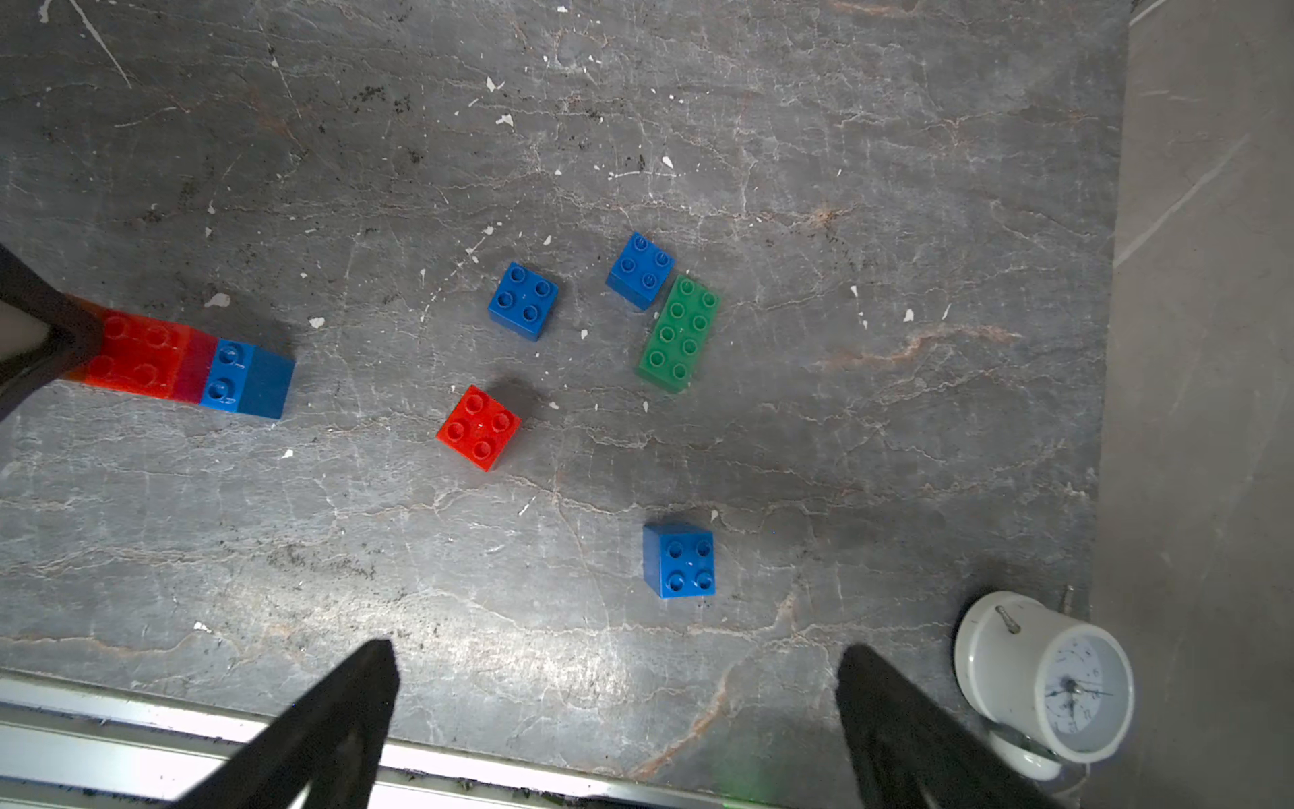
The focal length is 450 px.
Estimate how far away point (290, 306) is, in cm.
26.4
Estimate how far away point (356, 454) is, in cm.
26.1
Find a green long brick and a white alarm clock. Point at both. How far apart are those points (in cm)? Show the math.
Green long brick: pixel (689, 310), depth ≈ 28.7 cm
White alarm clock: pixel (1044, 672), depth ≈ 26.6 cm
Difference in the image plane ≈ 28.8 cm
Depth difference = 28.7 − 26.6 = 2.1 cm
Distance = √(difference in the image plane² + depth difference²) = √(28.8² + 2.1²) = 28.9 cm
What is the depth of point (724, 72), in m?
0.334
